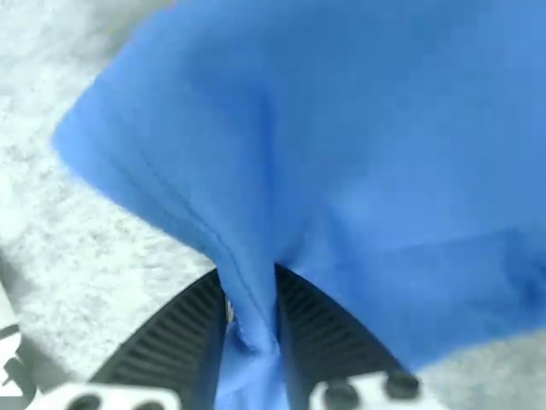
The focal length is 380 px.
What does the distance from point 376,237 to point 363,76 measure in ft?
0.197

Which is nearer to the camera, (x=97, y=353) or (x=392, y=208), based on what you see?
(x=392, y=208)

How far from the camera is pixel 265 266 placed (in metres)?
0.127

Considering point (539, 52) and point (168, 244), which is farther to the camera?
point (168, 244)

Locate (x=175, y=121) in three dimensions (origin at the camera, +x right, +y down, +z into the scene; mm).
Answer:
(-29, -25, 115)

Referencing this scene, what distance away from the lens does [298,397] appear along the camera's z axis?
0.266ft

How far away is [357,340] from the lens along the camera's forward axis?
0.300 feet

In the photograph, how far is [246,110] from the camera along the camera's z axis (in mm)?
117

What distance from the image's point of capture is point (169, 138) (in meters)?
0.116

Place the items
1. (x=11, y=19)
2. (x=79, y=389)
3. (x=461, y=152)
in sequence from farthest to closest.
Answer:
(x=461, y=152) > (x=11, y=19) > (x=79, y=389)

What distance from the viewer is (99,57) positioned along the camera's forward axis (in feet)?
0.366

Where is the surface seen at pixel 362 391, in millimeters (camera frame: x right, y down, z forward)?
(17, 36, 74)

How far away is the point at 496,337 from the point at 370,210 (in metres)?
0.083

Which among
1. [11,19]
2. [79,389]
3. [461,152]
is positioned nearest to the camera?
[79,389]

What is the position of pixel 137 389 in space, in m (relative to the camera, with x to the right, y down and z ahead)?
(-0.026, 0.036, 0.076)

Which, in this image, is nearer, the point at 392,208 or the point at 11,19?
the point at 11,19

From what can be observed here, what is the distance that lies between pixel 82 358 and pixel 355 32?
16.7cm

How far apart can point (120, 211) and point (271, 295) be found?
0.196 feet

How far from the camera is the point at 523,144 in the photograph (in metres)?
0.130

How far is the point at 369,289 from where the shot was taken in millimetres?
154

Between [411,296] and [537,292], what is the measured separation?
50mm

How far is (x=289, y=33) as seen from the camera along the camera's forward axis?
107mm

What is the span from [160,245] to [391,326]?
0.096 m
